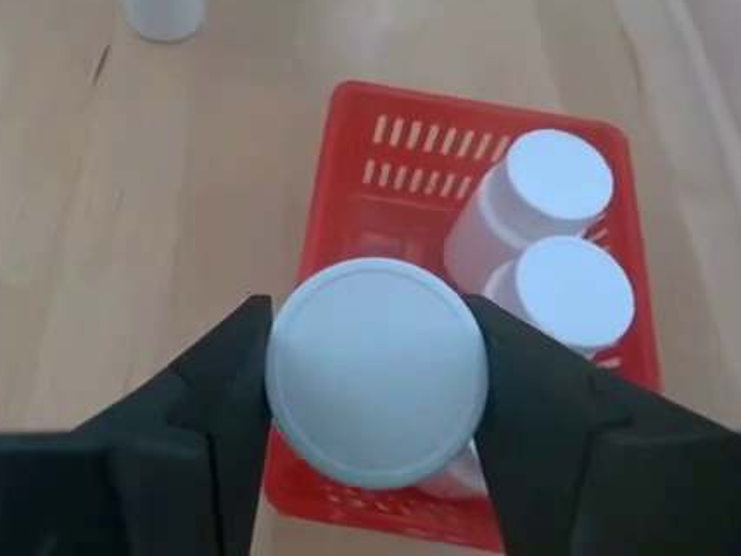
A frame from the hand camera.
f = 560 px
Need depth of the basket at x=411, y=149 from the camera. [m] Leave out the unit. 0.232
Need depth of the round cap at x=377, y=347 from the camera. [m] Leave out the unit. 0.084
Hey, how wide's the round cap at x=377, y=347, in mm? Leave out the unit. 33
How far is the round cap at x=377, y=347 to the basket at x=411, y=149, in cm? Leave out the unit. 16.1
